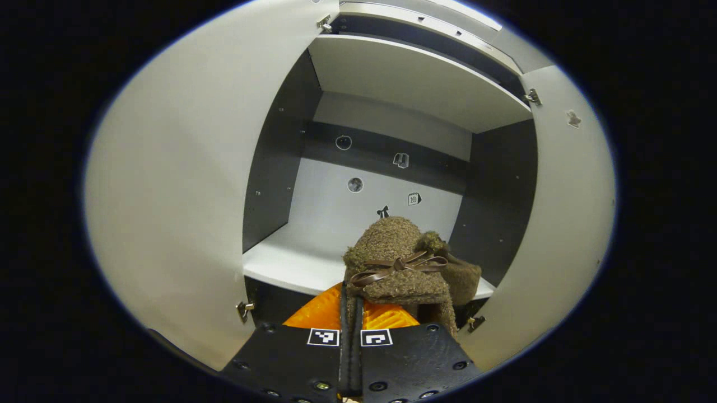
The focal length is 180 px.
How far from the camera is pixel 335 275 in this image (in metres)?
0.258

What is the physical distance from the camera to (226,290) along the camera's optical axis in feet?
0.514

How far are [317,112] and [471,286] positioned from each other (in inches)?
20.40

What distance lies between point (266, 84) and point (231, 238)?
0.222 m

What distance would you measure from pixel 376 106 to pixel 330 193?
29.3cm

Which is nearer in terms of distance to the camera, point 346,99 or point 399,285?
point 399,285

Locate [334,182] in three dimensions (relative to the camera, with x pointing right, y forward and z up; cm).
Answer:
(-5.7, 45.5, 6.3)

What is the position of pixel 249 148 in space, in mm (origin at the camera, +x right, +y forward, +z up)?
(-132, 183, 77)

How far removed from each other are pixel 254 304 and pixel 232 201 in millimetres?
217

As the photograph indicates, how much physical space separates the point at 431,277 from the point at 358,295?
0.051 m

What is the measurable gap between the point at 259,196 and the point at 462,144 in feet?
1.758

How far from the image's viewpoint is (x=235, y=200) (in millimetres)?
179

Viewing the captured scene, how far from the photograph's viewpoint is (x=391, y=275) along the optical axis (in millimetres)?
106

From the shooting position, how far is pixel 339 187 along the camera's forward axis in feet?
1.507

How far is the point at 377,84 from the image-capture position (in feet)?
1.062

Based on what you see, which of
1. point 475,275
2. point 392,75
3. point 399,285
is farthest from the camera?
point 392,75

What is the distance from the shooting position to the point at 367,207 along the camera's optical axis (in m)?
0.476

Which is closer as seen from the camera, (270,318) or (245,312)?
(245,312)

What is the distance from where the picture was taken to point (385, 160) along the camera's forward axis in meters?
0.445

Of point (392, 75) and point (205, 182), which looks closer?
point (205, 182)

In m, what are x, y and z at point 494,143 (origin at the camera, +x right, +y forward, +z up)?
(0.365, 0.343, 0.182)

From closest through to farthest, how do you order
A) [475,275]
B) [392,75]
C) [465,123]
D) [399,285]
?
[399,285] → [475,275] → [392,75] → [465,123]

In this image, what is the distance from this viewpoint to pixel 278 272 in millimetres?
220
